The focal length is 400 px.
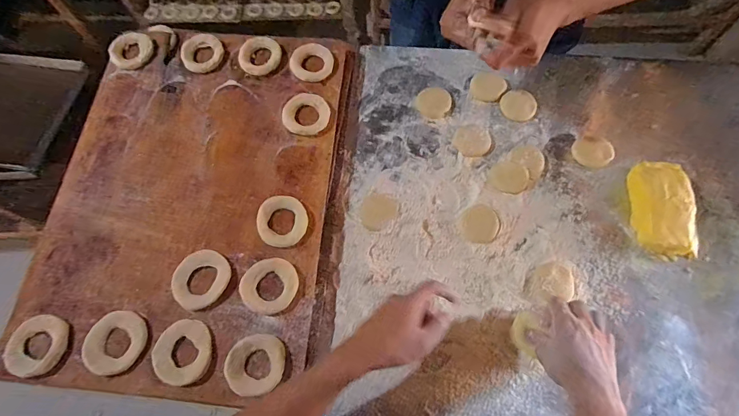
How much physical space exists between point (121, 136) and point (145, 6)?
1.347 metres

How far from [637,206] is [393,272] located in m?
0.390

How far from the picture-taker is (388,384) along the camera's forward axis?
1.774ft

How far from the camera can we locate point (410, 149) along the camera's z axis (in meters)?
0.683

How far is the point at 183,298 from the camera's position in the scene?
55.8 cm

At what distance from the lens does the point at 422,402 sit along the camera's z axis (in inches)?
21.01

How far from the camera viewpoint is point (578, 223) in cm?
62.2

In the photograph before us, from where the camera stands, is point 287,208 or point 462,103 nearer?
point 287,208

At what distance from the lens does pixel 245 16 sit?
67.18 inches

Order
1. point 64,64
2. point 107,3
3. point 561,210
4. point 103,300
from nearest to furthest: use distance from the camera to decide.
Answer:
point 103,300, point 561,210, point 64,64, point 107,3

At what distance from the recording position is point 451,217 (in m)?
0.626

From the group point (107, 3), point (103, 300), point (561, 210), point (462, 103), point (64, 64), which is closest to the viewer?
point (103, 300)

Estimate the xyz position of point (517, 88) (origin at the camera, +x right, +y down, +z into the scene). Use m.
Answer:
(0.266, -0.215, 0.709)

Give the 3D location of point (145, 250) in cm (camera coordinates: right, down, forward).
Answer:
(-33.9, 6.3, 59.9)

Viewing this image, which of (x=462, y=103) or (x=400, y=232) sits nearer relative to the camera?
(x=400, y=232)

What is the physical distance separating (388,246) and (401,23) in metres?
0.556

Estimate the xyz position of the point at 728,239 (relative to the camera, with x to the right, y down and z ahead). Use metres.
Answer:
(0.539, 0.047, 0.592)

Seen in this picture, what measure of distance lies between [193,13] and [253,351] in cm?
172.3

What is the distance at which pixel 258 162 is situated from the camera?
64.1cm

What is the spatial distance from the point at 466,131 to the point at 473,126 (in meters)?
0.016

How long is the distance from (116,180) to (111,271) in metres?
0.148

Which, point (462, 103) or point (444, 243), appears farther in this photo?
point (462, 103)

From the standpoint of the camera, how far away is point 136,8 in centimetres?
167.4
